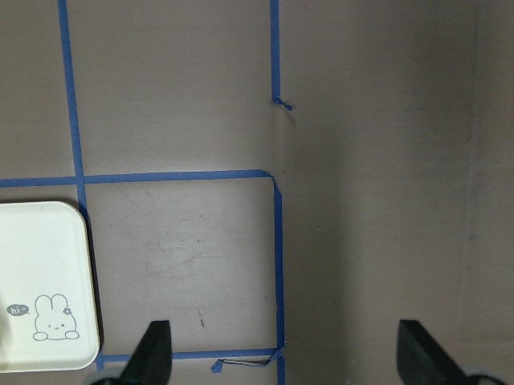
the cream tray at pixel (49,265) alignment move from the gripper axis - left by 278 millimetres and down by 67 millimetres
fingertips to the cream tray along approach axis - 299 millimetres
